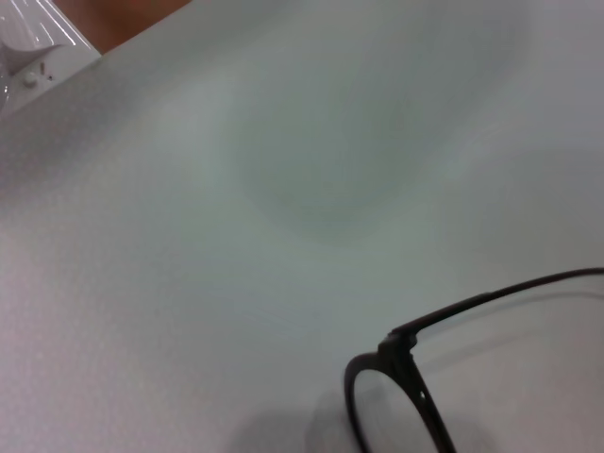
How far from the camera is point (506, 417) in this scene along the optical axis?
0.225 meters

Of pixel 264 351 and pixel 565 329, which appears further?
pixel 565 329

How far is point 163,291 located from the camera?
203 mm

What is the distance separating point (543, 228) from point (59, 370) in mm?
195

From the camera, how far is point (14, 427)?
179 millimetres

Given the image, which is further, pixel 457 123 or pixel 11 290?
pixel 457 123

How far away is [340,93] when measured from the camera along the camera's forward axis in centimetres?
23.5

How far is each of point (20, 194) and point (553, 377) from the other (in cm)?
21.5

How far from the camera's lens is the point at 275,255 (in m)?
0.216

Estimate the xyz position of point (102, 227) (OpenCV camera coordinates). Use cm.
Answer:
(-7.2, 0.0, 20.0)

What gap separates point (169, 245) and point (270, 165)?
5.0 centimetres

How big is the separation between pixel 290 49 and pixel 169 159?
67mm

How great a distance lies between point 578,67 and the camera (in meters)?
0.265

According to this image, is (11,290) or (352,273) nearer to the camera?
(11,290)

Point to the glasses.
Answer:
[406,373]

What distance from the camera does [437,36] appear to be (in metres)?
0.241

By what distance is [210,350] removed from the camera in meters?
0.202

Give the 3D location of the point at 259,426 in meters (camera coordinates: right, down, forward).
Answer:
(-0.017, 0.068, 0.198)

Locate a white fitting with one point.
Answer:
(33,47)
